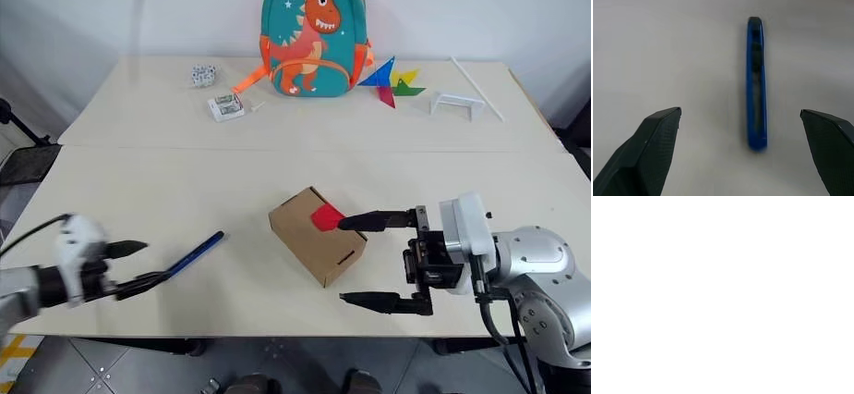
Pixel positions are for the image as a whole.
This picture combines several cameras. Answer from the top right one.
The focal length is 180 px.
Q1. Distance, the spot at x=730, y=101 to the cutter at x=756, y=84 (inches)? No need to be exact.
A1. ~1 inch

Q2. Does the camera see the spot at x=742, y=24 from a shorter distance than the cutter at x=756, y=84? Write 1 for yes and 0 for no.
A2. 0

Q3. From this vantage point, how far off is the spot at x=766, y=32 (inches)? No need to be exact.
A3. ~7 inches

